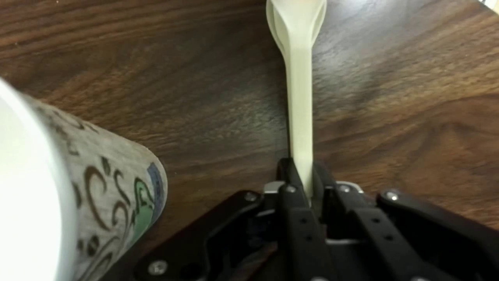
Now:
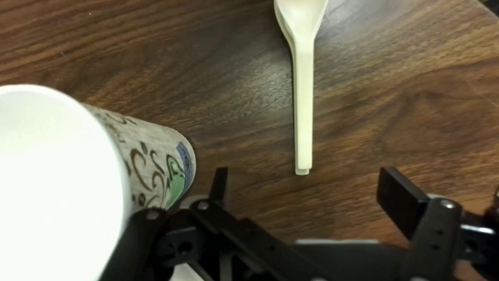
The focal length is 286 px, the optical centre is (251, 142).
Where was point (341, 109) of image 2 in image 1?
[351, 137]
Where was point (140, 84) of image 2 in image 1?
[106, 87]
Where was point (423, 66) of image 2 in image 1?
[450, 92]
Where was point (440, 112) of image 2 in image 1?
[471, 149]
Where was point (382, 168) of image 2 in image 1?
moved
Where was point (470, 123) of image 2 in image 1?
out of view
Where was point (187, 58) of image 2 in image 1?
[167, 61]
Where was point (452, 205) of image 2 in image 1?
on the gripper
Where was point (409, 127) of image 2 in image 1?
[433, 165]
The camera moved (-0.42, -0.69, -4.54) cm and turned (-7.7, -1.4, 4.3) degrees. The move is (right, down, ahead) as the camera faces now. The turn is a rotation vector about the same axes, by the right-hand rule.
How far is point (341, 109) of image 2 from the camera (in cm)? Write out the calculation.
Match in image 1: (351, 137)
Lens distortion: small
With the camera's turn undone = (351, 137) rotated by (7.7, 1.4, -4.3) degrees = (358, 90)
Disparity in y = 90 - 109 = -19 px
Pixels from centre = 90 - 142 = -52 px
Depth = (focal length * move down - pixels from centre * move ahead) / disparity = (286 * (-0.69) - (-52) * (-4.54)) / (-19) = (-197.34 - 236.08) / (-19) = -433.42 / (-19) = 22.8 cm
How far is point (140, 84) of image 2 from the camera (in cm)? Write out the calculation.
Match in image 1: (106, 87)
Lens distortion: small
With the camera's turn undone = (106, 87) rotated by (7.7, 1.4, -4.3) degrees = (105, 58)
Disparity in x = 105 - 140 = -35 px
Pixels from centre = 105 - 251 = -146 px
Depth = (focal length * move right - pixels from centre * move ahead) / disparity = (286 * (-0.42) - (-146) * (-4.54)) / (-35) = (-120.12 - 662.84) / (-35) = -782.96 / (-35) = 22.4 cm
